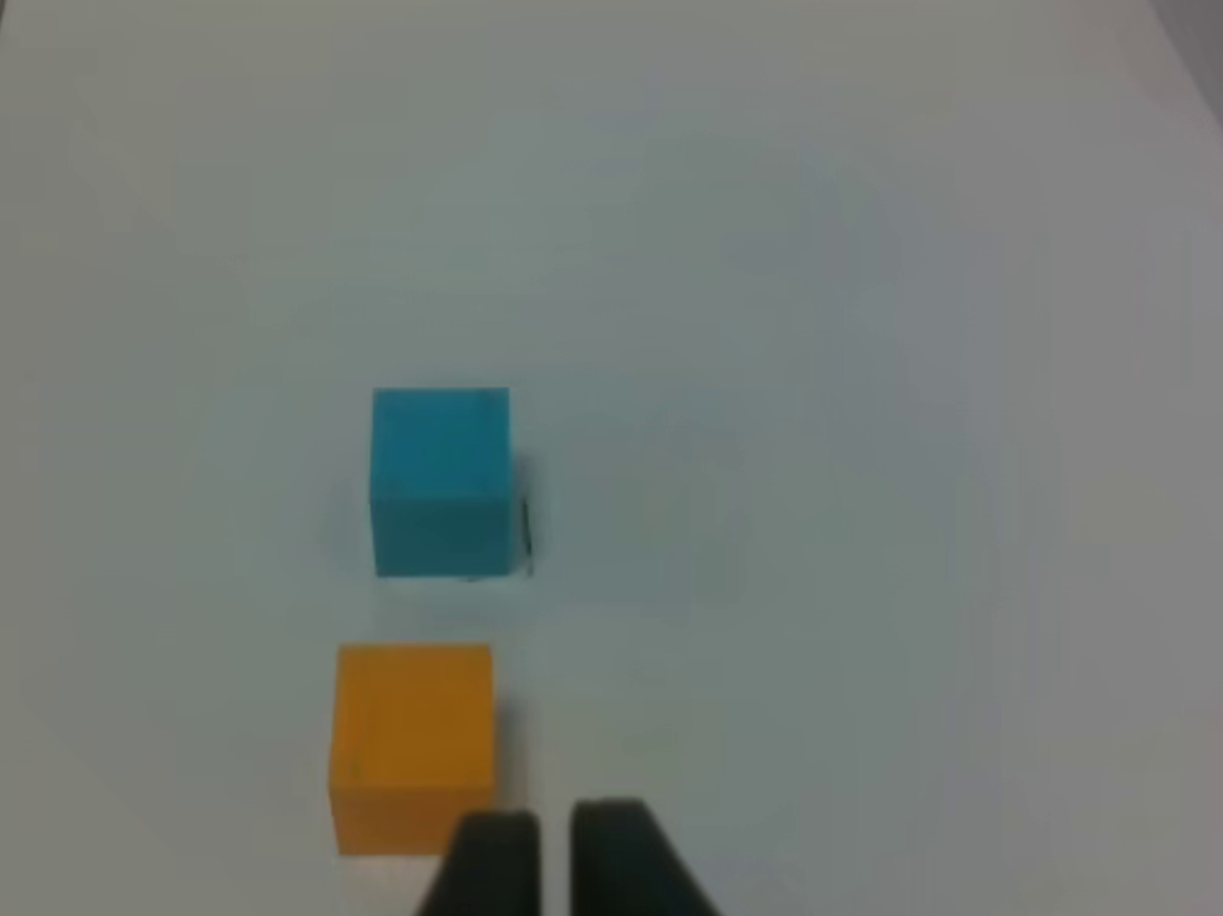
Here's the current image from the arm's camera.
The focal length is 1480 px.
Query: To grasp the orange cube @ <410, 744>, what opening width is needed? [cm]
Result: 4.0 cm, roughly.
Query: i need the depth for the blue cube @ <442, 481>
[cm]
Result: Depth: 41.7 cm.
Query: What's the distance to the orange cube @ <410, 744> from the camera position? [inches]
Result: Its depth is about 14.4 in.
